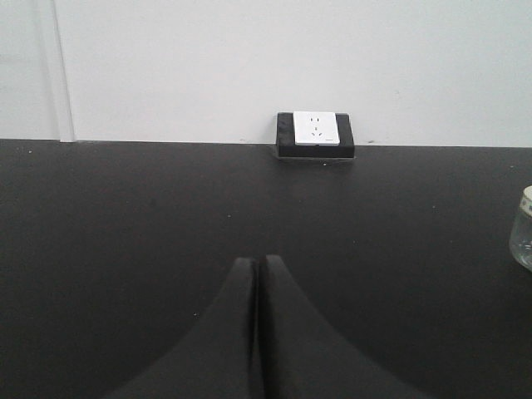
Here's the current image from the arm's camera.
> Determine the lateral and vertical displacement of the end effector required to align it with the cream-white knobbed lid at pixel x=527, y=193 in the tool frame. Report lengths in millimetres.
289 to the right, 98 down
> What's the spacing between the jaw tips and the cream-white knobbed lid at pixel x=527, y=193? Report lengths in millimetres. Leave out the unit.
423
